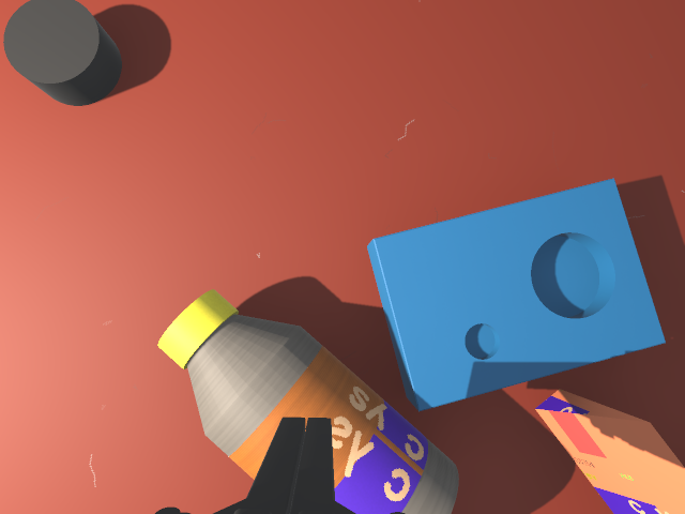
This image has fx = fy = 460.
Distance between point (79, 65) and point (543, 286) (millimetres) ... 220
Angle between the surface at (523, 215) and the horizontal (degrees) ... 0
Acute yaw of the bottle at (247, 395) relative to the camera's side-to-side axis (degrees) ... 41
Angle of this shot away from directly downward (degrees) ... 6
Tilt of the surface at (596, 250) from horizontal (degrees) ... 89
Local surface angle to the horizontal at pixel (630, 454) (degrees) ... 76
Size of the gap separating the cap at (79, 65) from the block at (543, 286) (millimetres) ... 141
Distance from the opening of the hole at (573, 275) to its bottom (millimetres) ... 11
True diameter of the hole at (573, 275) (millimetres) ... 36
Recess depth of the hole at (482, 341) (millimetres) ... 5
